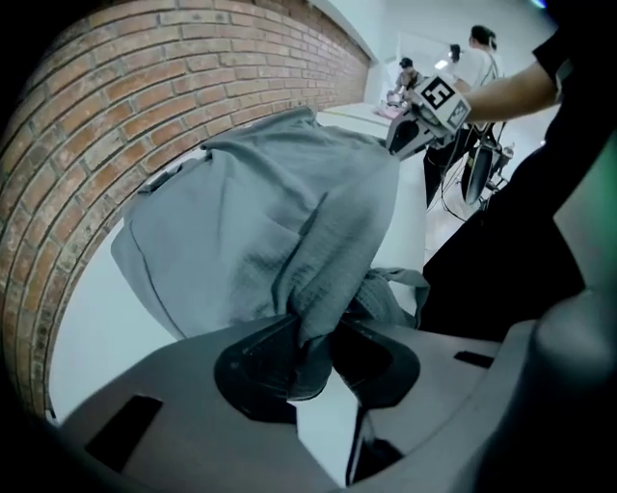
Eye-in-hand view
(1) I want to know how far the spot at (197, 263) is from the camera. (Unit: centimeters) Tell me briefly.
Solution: Maybe 12.1 centimeters.
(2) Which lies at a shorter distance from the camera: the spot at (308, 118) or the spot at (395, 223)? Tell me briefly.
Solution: Going with the spot at (395, 223).
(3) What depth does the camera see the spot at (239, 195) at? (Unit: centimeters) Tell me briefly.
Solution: 15.4 centimeters.
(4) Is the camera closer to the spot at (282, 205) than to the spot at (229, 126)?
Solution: Yes
